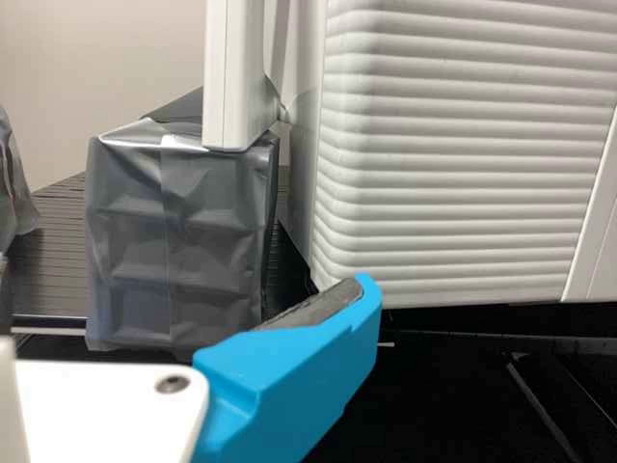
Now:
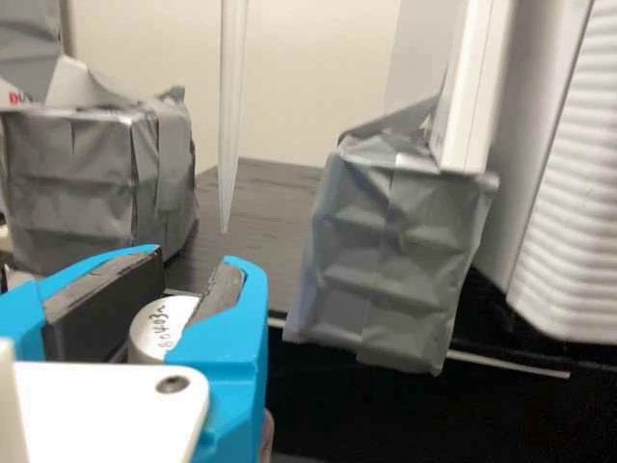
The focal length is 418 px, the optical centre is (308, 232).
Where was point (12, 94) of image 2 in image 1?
out of view
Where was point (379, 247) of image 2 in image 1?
[164, 238]
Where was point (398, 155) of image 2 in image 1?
[165, 136]
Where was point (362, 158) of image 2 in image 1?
[125, 141]
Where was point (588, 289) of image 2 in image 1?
[359, 258]
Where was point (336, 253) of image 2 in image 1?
[121, 248]
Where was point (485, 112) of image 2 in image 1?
[235, 84]
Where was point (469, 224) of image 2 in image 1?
[250, 203]
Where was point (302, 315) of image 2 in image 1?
[101, 321]
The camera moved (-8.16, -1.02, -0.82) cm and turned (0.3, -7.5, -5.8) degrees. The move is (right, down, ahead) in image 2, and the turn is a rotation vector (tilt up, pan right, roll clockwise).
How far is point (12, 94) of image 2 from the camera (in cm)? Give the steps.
Match in image 1: out of view, so can't triangulate
Depth by eye ≈ 25.7 cm
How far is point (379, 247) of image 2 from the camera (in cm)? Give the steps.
Match in image 1: (164, 238)
Lens distortion: small
Corrected for the turn = (164, 238) rotated by (-0.3, 7.5, 5.8) degrees = (223, 229)
Disparity in x = 223 − 379 = -156 px
Pixels from centre = 223 − 308 = -85 px
Depth = (focal length × move right − pixels from centre × move ahead) ÷ disparity = (418 × (-8.16) − (-85) × (-0.82)) ÷ (-156) = (-3410.88 − 69.7) ÷ (-156) = -3480.58 ÷ (-156) = 22.3 cm
